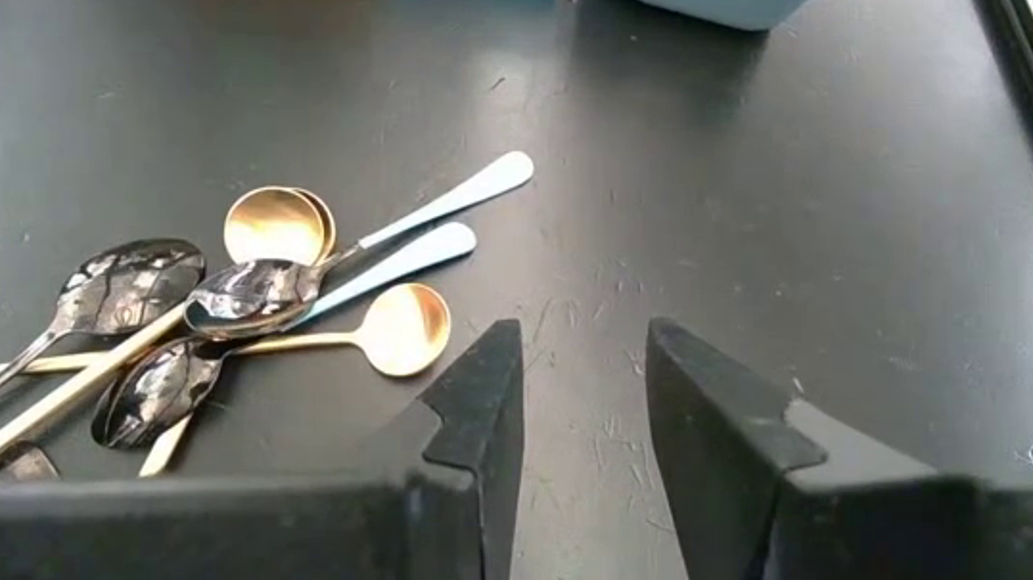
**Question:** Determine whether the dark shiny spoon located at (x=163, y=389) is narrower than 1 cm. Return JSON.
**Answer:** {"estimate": false}

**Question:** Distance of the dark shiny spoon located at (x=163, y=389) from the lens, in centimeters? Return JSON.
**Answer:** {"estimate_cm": 23.5}

